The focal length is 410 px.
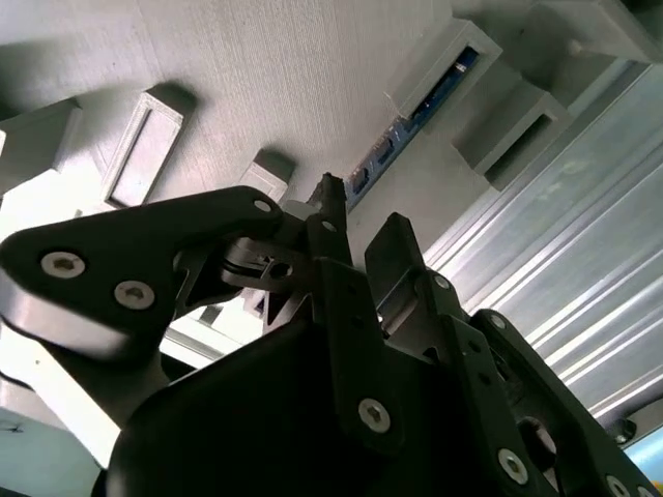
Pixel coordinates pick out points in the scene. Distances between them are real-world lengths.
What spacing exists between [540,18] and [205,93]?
126 millimetres

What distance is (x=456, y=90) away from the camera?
0.443 feet

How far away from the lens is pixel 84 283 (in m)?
0.069

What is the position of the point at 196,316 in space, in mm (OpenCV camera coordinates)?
(-76, 40, 233)

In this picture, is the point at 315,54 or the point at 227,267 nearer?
the point at 227,267

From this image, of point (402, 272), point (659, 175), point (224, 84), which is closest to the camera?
point (402, 272)

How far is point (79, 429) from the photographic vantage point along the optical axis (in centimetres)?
6.8

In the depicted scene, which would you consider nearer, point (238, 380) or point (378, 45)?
point (238, 380)

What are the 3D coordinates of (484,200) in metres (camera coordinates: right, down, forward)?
(0.070, -0.020, 0.186)

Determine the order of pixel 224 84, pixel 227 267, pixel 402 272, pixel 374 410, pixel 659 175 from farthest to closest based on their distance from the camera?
pixel 659 175, pixel 224 84, pixel 402 272, pixel 227 267, pixel 374 410

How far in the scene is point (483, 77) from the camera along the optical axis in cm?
15.5

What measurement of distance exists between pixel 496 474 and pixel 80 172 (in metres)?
0.192

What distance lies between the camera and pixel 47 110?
0.501 ft

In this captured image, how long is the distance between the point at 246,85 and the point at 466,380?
0.132 meters

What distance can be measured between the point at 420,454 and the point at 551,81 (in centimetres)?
14.8

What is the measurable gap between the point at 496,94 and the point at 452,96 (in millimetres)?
32

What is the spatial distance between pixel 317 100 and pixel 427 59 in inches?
1.73

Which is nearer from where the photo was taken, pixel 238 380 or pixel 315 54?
pixel 238 380

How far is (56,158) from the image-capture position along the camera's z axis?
6.89 inches

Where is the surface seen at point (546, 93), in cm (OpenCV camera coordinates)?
(7.2, -5.0, 13.5)

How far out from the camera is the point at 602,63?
152mm

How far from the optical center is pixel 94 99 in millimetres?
163

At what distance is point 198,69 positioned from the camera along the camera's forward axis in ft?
0.512
